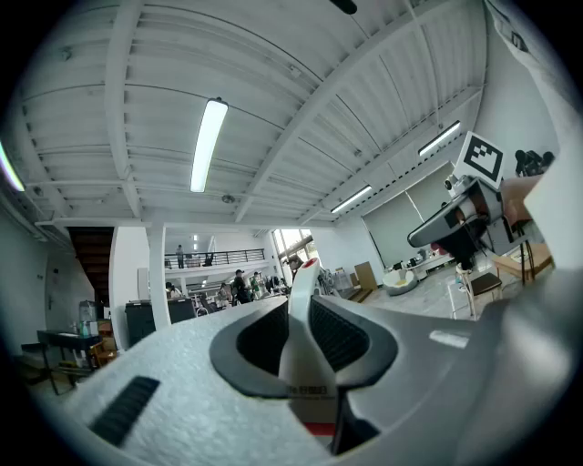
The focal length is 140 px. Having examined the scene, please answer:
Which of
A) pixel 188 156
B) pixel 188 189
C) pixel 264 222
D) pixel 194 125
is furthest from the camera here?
pixel 264 222

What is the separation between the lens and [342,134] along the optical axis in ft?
5.633

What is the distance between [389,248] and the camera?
4090mm

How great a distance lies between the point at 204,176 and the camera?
1392 mm

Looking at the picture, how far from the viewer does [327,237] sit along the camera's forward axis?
5.567 m

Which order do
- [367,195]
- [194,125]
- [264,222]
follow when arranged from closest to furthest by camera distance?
[194,125], [264,222], [367,195]

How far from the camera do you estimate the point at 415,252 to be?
11.372 ft

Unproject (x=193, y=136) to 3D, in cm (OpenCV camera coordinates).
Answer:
(-112.7, -106.5, 114.6)

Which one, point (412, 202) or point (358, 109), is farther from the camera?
point (412, 202)

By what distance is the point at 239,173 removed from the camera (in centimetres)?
190.4

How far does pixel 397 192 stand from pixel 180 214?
578.2cm

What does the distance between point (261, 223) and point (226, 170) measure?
5.398ft

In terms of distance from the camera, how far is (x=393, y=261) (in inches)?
155.79

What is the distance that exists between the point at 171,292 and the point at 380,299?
205.51 inches

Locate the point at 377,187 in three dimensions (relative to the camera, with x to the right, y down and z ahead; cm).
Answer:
(245.5, -131.7, 362.6)

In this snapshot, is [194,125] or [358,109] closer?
[194,125]

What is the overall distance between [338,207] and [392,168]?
174.6 centimetres

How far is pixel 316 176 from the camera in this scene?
249.1 cm

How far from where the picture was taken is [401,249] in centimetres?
381.0

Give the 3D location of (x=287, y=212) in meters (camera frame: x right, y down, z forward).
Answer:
(-0.188, -0.489, 3.535)

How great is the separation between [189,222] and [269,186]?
64.55 inches

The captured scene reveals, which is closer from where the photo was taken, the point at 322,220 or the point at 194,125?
the point at 194,125

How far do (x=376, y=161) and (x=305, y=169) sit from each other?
149.3cm
